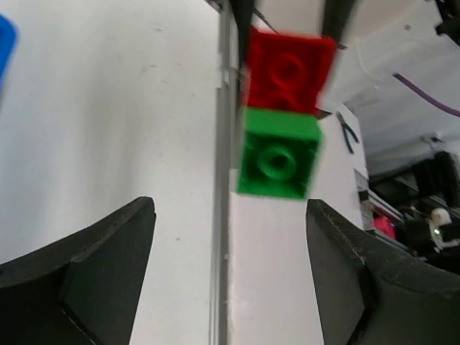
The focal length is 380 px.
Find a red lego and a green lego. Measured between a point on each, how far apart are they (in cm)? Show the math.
Red lego: at (289, 66), depth ≈ 15.1 cm
Green lego: at (282, 140), depth ≈ 14.7 cm
Gap in the image plane ≈ 3.0 cm
Depth gap = 15.1 - 14.7 = 0.4 cm
Total distance = √(gap in the image plane² + depth gap²) = √(3.0² + 0.4²) = 3.0 cm
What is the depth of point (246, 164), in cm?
15.1
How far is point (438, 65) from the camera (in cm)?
108.5
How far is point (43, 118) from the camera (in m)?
0.38
